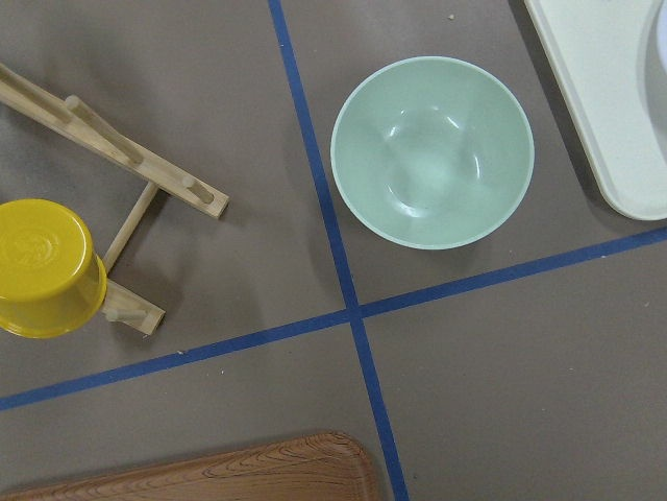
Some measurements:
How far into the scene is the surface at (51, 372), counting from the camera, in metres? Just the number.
0.380
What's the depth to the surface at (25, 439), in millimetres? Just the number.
374
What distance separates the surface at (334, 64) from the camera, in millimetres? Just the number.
399
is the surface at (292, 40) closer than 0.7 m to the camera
Yep
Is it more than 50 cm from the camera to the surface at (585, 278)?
Nope
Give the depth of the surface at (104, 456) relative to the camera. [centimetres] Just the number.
36.8
